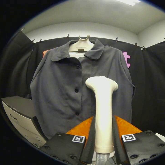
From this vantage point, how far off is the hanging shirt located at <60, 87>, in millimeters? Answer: 274
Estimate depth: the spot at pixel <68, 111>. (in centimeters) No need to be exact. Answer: 26
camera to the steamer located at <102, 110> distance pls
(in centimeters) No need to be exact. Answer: 12
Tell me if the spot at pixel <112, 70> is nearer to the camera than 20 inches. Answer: Yes.
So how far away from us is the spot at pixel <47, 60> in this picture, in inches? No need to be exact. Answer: 12
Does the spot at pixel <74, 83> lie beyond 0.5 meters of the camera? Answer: No.
